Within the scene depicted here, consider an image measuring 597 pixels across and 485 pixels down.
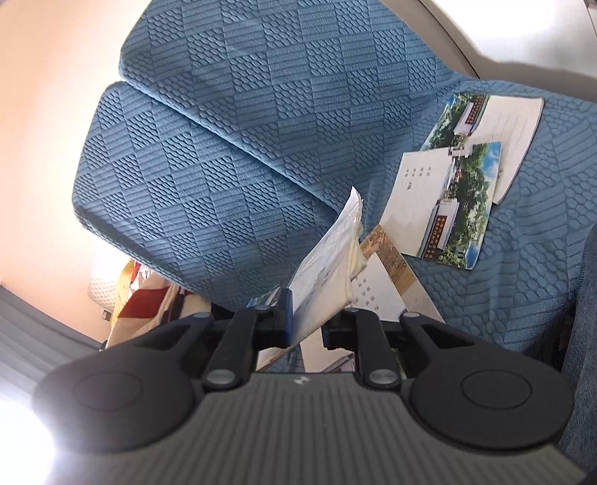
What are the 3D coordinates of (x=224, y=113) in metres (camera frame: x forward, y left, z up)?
(0.394, 0.122, 0.196)

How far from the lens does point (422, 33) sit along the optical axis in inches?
15.35

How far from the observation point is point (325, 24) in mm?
334

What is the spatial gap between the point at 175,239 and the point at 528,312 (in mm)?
572

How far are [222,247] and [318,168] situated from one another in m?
0.239

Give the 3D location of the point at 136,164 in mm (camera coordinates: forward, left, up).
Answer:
(419, 296, 132)

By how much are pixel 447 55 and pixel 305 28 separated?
11.93 inches

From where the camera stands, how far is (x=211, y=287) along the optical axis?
58.2 centimetres

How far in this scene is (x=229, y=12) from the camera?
1.014 ft

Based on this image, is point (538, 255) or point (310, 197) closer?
point (538, 255)

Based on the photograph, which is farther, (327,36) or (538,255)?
(327,36)

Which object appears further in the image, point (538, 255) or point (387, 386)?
point (538, 255)

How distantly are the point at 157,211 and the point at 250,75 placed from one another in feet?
0.972

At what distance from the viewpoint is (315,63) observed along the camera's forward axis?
1.214 ft

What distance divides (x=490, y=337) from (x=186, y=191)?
1.638 feet

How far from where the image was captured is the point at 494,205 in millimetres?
289

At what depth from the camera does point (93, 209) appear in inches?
17.90

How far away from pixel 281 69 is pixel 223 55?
0.096 meters

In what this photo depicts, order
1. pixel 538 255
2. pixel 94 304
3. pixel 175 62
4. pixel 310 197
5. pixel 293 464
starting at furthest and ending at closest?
pixel 94 304, pixel 310 197, pixel 175 62, pixel 538 255, pixel 293 464

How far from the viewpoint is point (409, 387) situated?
54 millimetres

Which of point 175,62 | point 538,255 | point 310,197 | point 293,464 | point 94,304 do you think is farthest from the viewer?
point 94,304

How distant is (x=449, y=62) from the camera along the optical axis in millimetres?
428

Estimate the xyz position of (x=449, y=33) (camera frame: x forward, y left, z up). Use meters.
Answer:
(0.354, -0.272, 0.379)
